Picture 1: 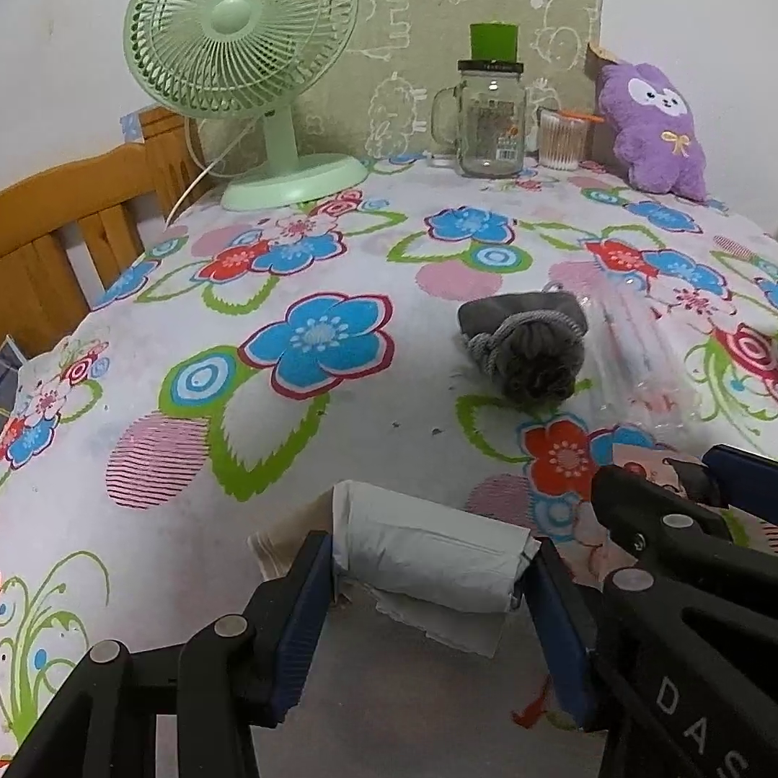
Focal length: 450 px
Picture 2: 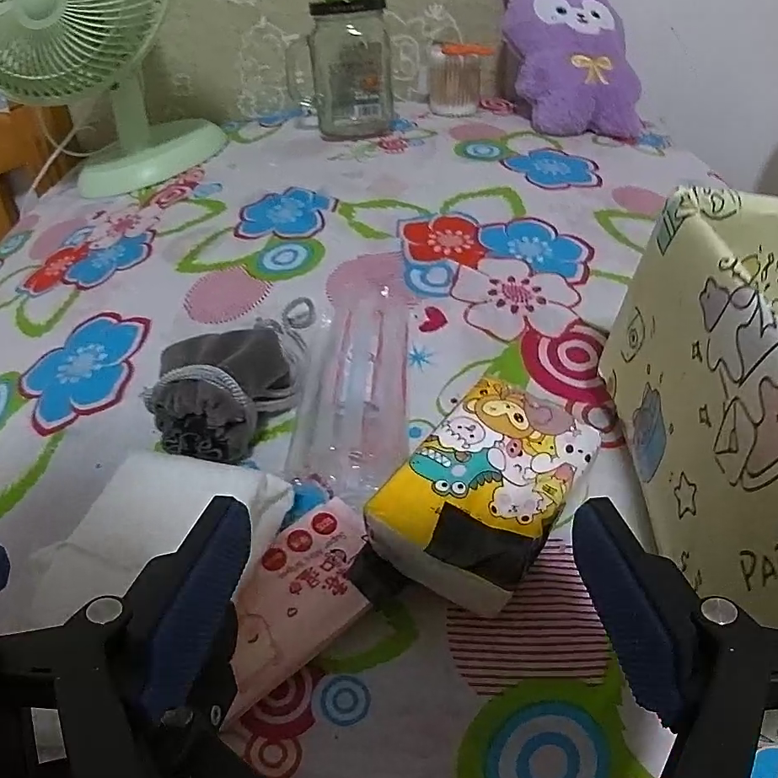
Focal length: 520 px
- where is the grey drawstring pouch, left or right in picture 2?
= left
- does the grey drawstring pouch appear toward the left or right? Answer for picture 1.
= right
